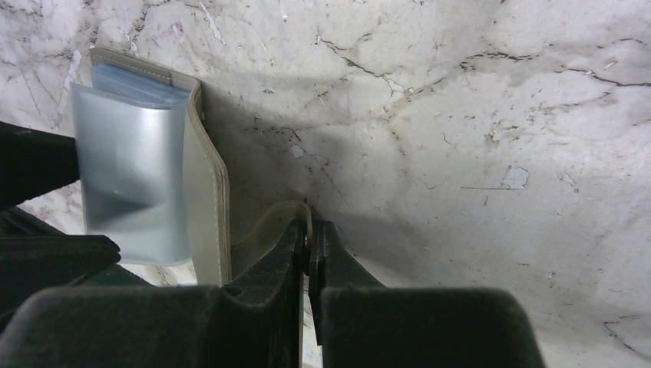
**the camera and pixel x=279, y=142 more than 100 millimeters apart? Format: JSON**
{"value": true}

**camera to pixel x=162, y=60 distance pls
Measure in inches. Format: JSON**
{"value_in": 6.2}

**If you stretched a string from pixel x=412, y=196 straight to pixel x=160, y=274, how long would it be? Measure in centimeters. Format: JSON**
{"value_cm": 21.2}

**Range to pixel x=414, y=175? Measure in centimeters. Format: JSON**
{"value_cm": 12.1}

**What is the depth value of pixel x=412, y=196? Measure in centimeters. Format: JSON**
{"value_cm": 12.5}

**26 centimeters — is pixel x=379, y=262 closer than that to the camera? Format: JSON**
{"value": true}

